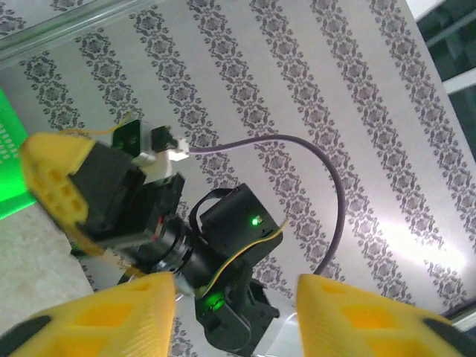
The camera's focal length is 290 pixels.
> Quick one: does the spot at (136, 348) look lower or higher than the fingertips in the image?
lower
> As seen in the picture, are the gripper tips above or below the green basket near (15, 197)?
below
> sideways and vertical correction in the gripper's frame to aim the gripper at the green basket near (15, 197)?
left by 26.0cm, down by 9.6cm
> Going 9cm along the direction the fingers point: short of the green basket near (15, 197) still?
yes
